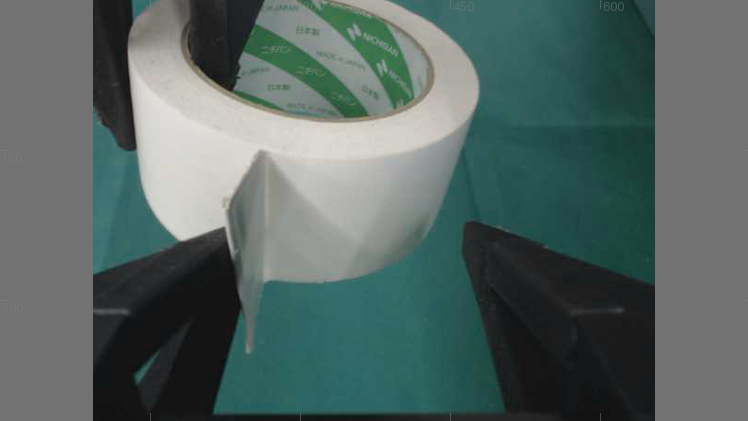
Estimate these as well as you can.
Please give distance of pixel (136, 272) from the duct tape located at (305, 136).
That's roughly 1.9 inches.

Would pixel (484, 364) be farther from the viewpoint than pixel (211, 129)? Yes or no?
Yes.

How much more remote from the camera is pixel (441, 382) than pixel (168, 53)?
by 6.9 inches

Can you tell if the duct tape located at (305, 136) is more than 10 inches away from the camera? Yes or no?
No.

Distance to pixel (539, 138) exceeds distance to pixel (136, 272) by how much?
14.5 inches more distance.

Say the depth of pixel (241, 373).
Pixel (241, 373) sits about 12.5 inches away.

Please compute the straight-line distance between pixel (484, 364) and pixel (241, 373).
Looks like 5.2 inches.

